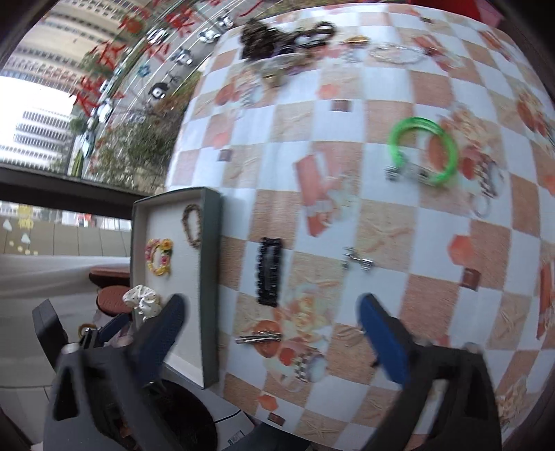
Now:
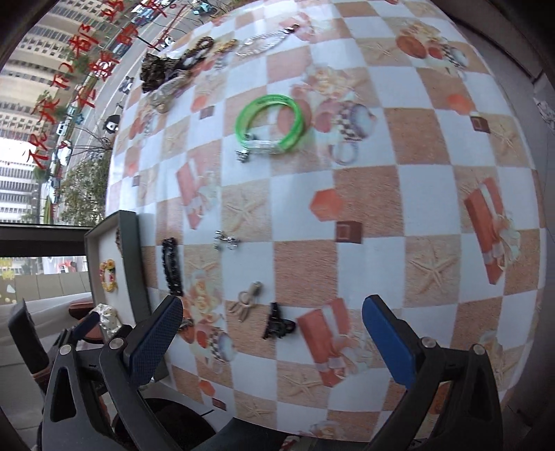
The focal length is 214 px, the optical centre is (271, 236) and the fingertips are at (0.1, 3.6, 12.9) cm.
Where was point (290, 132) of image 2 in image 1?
[447, 169]
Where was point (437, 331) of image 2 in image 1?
[497, 370]
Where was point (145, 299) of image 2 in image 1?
[213, 298]
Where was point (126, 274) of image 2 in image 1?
[201, 266]
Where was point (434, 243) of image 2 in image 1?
[517, 300]
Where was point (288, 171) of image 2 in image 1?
[434, 206]
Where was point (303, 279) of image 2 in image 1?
[425, 315]
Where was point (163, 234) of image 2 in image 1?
[263, 230]
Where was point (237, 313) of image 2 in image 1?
[347, 337]
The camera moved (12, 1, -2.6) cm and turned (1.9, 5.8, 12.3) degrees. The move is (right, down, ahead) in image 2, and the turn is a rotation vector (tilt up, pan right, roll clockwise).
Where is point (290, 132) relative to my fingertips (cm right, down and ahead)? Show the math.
In image 1: (447, 169)
Lens distortion: too large to triangulate
Depth ~ 19.3 cm
Right of the camera ~ 1.9 cm
Down from the camera ~ -10.4 cm
From the fingertips = (right, down, depth) - fingertips = (1.9, -10.4, 19.3) - (0.1, 3.6, 12.9) = (1.8, -14.0, 6.4) cm
Would closing now pinch that exact spot? no
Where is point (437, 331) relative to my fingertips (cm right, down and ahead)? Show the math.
In image 1: (497, 370)
Lens distortion: too large to triangulate
Depth ~ 14.5 cm
Right of the camera ~ 16.1 cm
Down from the camera ~ 9.2 cm
From the fingertips = (right, down, depth) - fingertips = (16.1, 9.2, 14.5) - (0.1, 3.6, 12.9) = (16.0, 5.6, 1.6) cm
Would closing now pinch that exact spot? no
